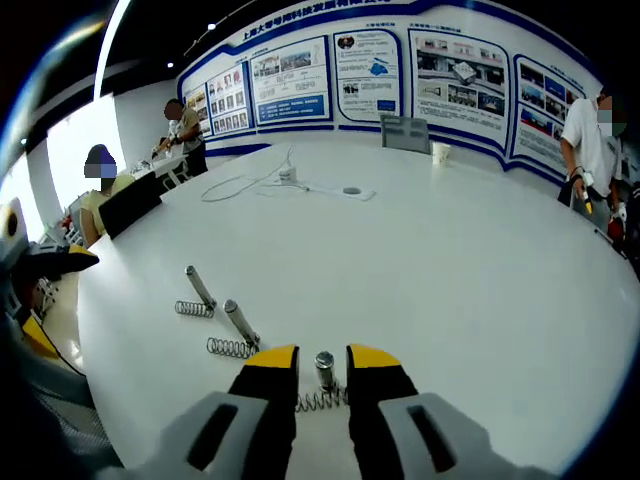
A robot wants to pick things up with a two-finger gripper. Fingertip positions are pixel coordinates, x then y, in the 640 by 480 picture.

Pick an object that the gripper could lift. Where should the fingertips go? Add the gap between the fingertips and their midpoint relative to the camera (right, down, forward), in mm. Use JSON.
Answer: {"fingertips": [[195, 299], [203, 279]], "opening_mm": 32, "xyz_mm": [-137, 46, 199]}

